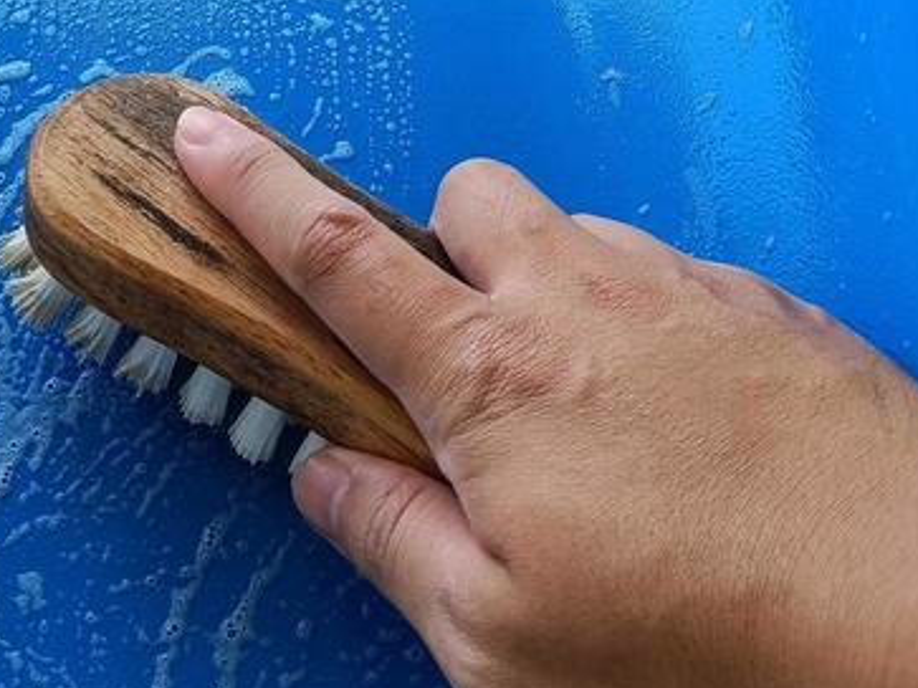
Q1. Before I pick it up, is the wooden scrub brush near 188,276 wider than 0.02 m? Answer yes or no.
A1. Yes

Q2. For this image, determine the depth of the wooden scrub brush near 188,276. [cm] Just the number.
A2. 55.1

